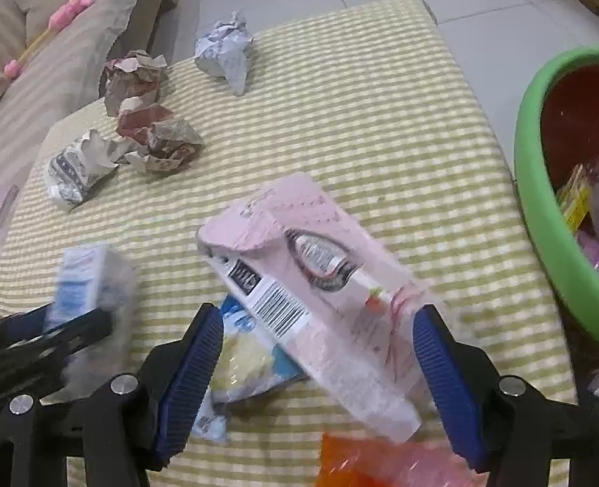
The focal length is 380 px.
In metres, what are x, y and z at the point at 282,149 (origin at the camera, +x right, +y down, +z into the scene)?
(-0.013, -0.073, 0.284)

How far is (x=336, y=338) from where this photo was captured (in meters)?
0.184

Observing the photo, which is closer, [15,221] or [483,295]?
[483,295]

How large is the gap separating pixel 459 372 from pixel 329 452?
0.091 m

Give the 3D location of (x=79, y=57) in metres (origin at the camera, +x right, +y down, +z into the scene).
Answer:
(-0.582, -0.470, 0.765)

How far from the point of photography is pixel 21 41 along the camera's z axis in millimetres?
1077

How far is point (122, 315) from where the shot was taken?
239 millimetres

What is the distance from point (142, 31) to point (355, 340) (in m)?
1.432

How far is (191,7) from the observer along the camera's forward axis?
1558mm

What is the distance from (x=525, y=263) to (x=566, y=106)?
14.2 centimetres

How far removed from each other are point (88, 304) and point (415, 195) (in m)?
0.224

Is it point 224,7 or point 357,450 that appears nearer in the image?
point 357,450

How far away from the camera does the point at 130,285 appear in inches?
10.04

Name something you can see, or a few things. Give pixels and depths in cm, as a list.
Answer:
- blue-and-white pack [250,357]: 19.6 cm
- pink carton [317,290]: 18.3 cm

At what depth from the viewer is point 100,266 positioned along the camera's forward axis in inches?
8.88

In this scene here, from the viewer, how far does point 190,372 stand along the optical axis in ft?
0.302

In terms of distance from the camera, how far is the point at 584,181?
0.291 metres
